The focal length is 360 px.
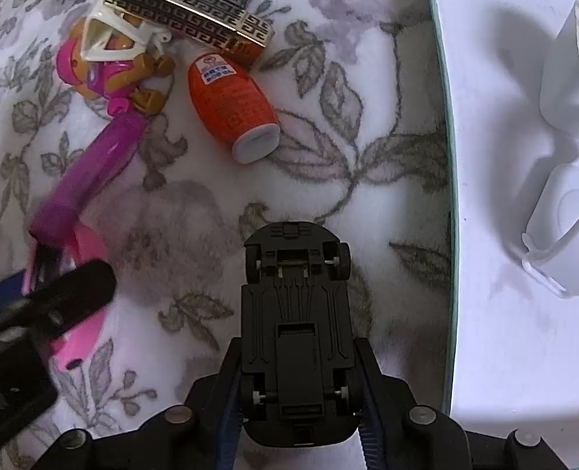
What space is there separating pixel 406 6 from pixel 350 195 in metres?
0.10

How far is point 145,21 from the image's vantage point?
0.13m

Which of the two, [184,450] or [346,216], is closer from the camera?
[184,450]

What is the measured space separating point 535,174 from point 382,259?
0.231 feet

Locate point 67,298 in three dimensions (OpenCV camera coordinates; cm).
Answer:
(-7.5, 2.1, 10.3)

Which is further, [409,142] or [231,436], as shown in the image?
[409,142]

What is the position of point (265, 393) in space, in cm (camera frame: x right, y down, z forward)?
(-0.7, 4.4, 9.3)

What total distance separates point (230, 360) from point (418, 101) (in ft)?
0.39

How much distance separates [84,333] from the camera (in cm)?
13.0

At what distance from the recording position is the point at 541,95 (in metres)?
0.11

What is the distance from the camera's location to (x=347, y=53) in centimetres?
14.2

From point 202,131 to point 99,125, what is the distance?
0.234 ft

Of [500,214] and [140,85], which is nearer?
[500,214]

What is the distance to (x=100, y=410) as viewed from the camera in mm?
144

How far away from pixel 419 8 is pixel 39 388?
0.648 feet

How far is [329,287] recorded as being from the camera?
0.11 meters

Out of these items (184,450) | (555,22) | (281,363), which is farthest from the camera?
(555,22)

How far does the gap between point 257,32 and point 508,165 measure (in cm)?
11.7

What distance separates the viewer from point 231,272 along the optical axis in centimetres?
13.8

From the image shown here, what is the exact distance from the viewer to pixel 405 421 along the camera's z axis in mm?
70

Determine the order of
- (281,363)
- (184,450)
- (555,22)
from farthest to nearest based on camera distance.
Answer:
1. (555,22)
2. (281,363)
3. (184,450)

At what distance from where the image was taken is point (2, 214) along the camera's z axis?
190 mm

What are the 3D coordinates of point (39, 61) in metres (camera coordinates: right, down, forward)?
(-0.201, -0.143, 0.211)
